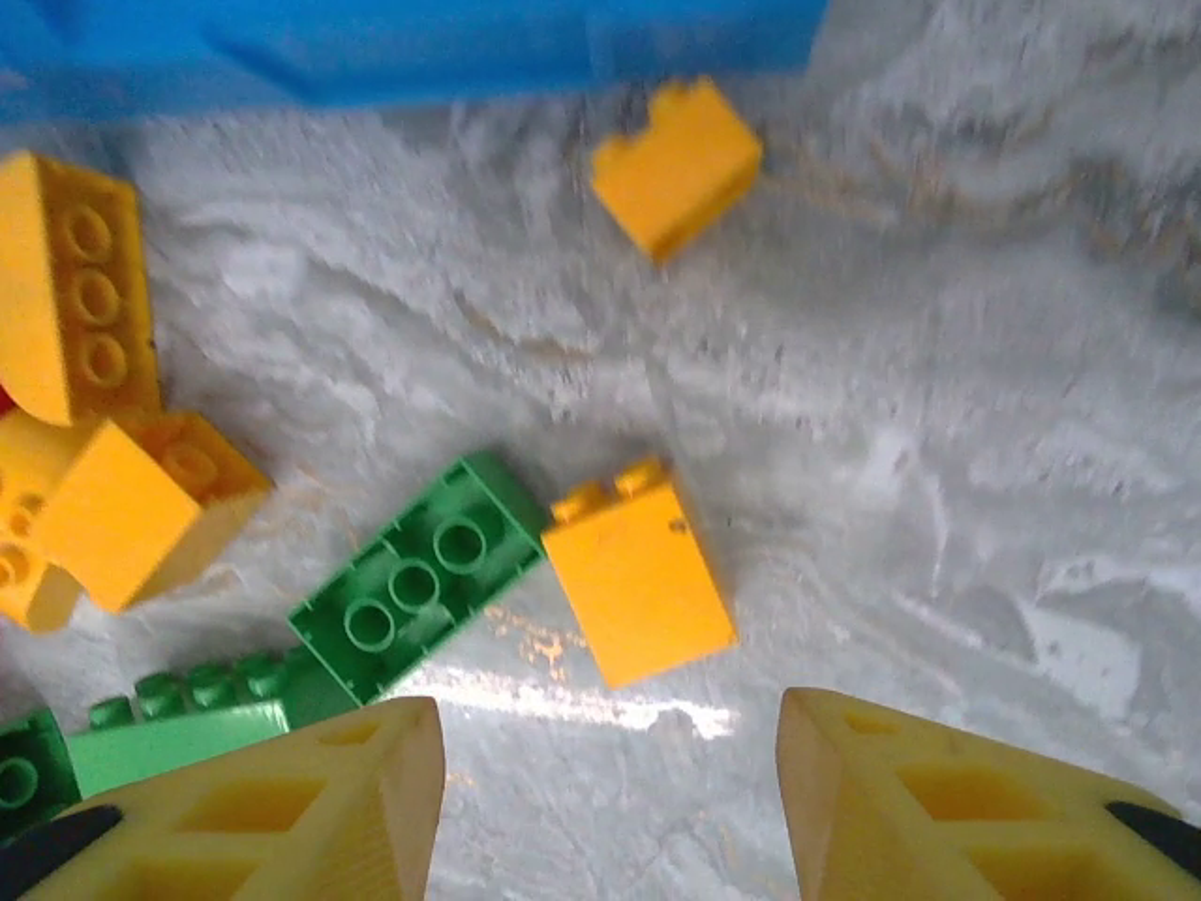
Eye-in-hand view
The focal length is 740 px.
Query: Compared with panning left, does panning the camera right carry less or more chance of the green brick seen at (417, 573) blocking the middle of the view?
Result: Less
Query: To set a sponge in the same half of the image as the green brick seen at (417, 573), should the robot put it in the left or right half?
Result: Left
